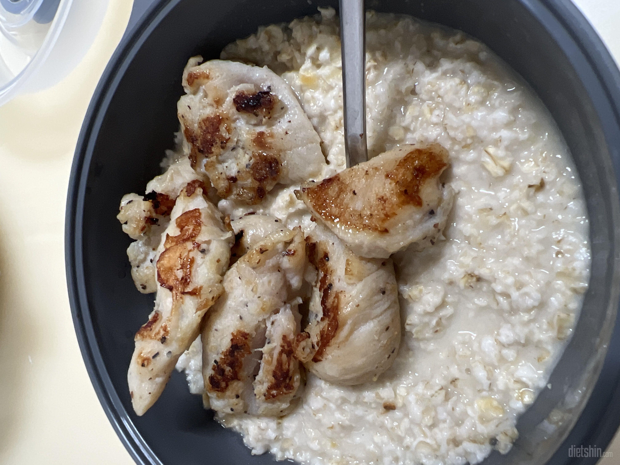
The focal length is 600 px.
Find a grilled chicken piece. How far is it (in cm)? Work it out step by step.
Location: (179, 293)
Edge pixels: (140, 413), (209, 201)
Span in pixels = √((209 - 140)² + (413 - 201)²) = 223 px
Actual span ≈ 7.0 cm
Depth = focal length · actual span / span in pixels = 600 · 7.0 / 223 = 18.8 cm
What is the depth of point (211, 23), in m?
0.205
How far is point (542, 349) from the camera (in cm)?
17.8
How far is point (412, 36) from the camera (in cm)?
19.4
